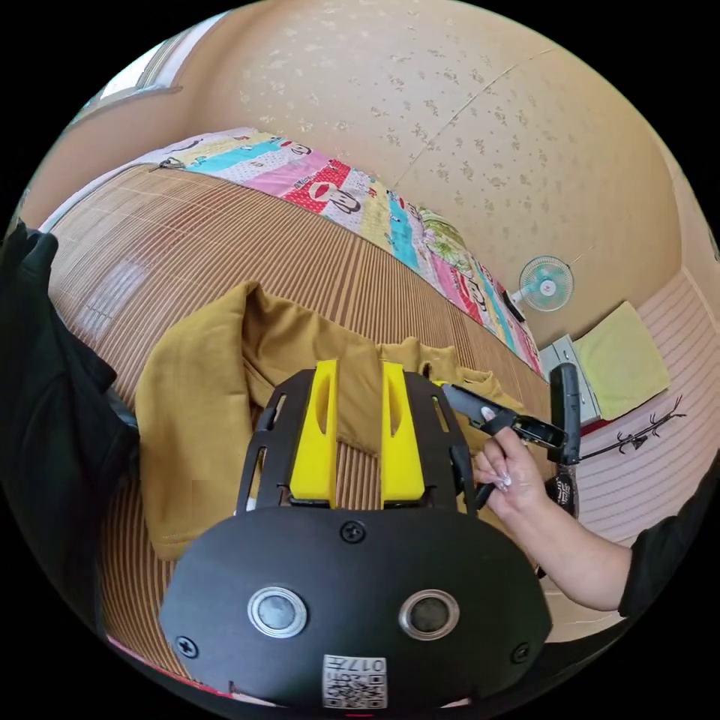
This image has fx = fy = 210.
- is point (450, 334) further away than 30 centimetres from cam
Write 1 for yes and 0 for no.
- 1
- is point (287, 256) further away than 18 centimetres from cam
Write 1 for yes and 0 for no.
- 1
- is point (184, 423) further away than 10 centimetres from cam
Write 1 for yes and 0 for no.
- 1
- is point (253, 202) further away than 16 centimetres from cam
Write 1 for yes and 0 for no.
- 1
